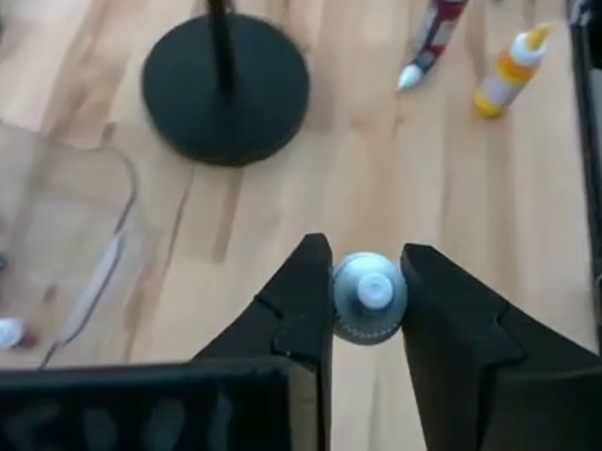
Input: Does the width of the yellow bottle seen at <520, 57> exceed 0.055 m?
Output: Nope
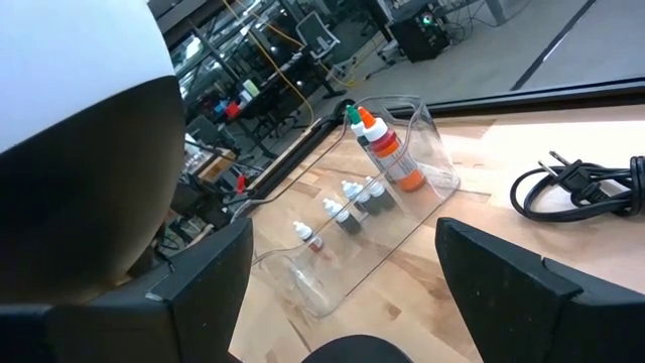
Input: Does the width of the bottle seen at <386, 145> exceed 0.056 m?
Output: Nope
